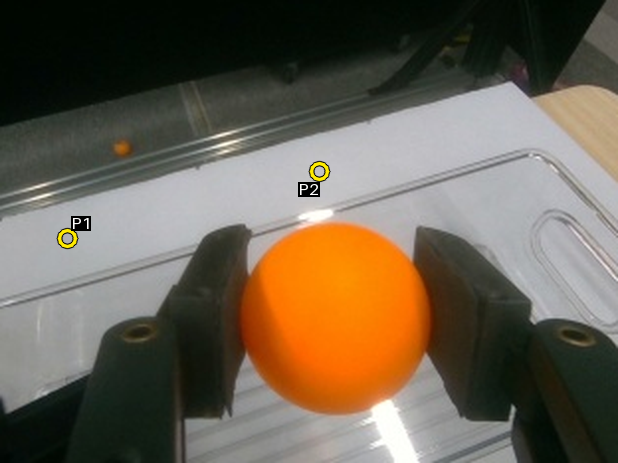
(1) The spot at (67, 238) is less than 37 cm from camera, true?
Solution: yes
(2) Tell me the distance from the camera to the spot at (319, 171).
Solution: around 28.7 cm
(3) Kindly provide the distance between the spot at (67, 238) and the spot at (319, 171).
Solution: around 16.2 cm
